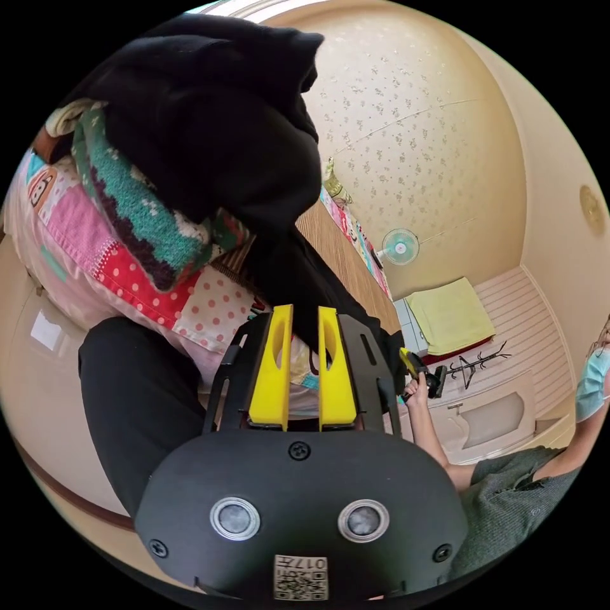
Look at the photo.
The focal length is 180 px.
Operator: Which one is deeper in the image, the spot at 351,216 or the spot at 253,213? Use a full sentence.
Robot: Checking the spot at 253,213 against the spot at 351,216, the farther from the camera turns out to be the spot at 351,216.
Operator: depth from camera for the spot at 210,185
(Unit: m) Use a full sentence.
Robot: The z-distance from the camera to the spot at 210,185 is 0.10m.
Operator: How far does the camera sit from the spot at 184,213? (Unit: m) Use a full sentence.
Robot: Seen from the camera, the spot at 184,213 lies at a depth of 0.13m.
Operator: Along the viewing direction, how far away is the spot at 379,230? (Unit: m) Use a full sentence.
Robot: The camera sees the spot at 379,230 at a depth of 1.84m.
Operator: Estimate the camera's range to the spot at 444,431. (Unit: m) Use a full sentence.
Robot: The depth of the spot at 444,431 is 1.57m.
Operator: i need the depth for the spot at 427,329
(Unit: m) Use a full sentence.
Robot: The spot at 427,329 appears at a camera distance of 2.15m.
